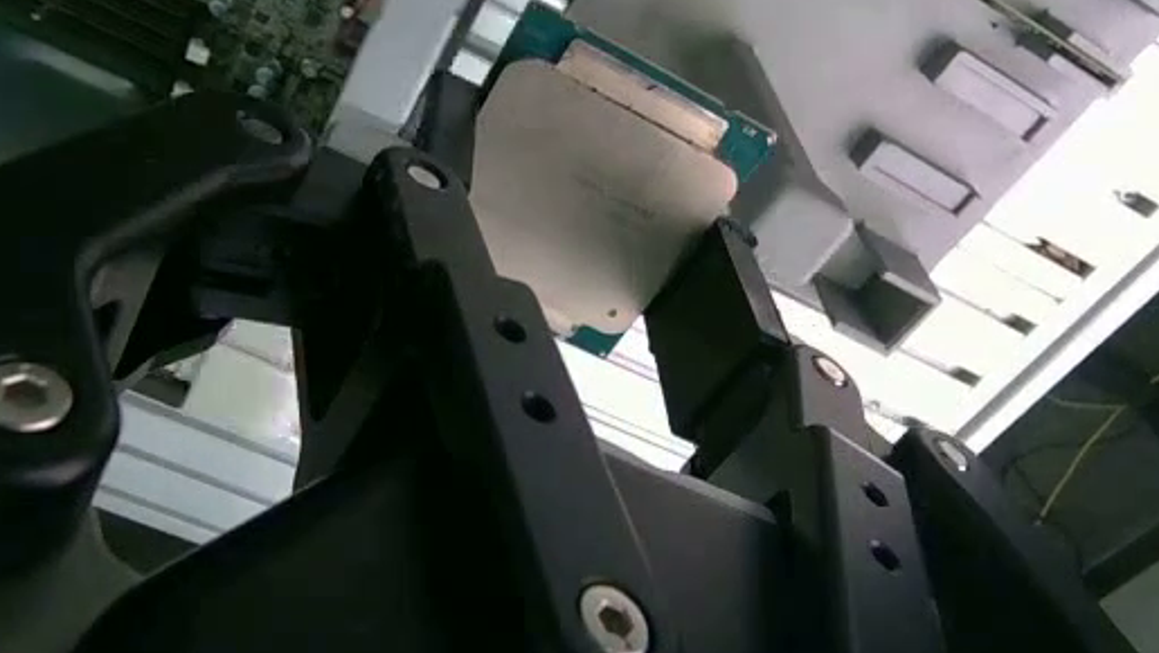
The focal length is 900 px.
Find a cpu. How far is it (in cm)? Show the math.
Position in the image: (604, 206)
Edge pixels: (475, 126), (690, 247)
Size in the image = sqrt((690 - 475)**2 + (247 - 126)**2) = 247 px
True size ~ 4.2 cm
Distance from the camera = focal length * true size / size in the image = 900 * 4.2 / 247 = 15.3 cm
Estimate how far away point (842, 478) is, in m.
0.10
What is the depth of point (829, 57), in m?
0.38
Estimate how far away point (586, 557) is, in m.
0.07
